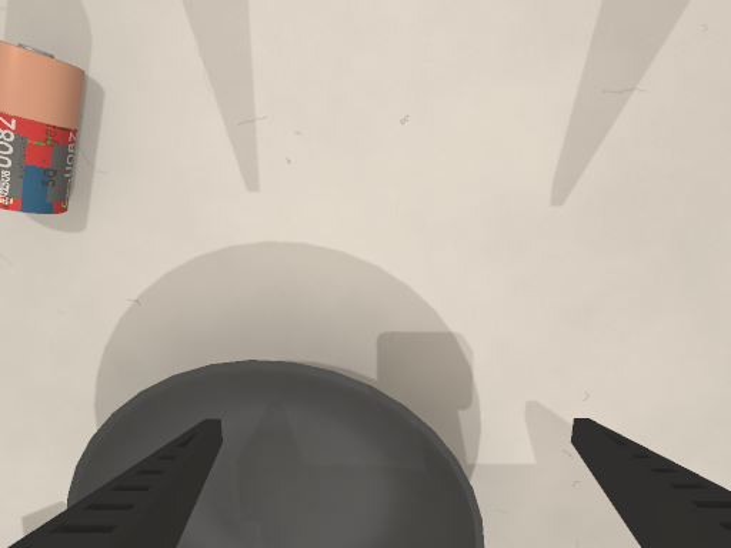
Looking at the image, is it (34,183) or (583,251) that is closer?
(34,183)

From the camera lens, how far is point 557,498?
17.5 centimetres

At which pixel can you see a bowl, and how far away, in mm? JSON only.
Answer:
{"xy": [296, 461], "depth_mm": 169}

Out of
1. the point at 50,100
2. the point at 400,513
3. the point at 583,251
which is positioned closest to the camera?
the point at 50,100

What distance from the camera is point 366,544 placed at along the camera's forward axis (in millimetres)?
178

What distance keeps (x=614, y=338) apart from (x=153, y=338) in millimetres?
188

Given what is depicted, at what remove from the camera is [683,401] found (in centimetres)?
16.3

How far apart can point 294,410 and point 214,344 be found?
4.3 cm

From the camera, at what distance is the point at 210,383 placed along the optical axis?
14.3 centimetres

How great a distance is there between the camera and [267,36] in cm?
13.6

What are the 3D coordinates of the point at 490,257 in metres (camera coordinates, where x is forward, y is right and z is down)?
(0.151, 0.048, -0.006)

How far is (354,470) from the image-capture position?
0.556ft

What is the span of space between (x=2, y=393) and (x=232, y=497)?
10.9cm

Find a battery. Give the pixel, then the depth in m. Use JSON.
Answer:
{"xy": [37, 129], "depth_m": 0.124}

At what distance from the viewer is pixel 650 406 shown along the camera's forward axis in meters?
0.163

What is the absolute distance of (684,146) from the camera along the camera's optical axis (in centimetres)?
14.0

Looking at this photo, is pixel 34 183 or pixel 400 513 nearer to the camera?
pixel 34 183

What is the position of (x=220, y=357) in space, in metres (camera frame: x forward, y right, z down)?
(0.163, -0.060, 0.035)

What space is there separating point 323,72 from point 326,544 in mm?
199
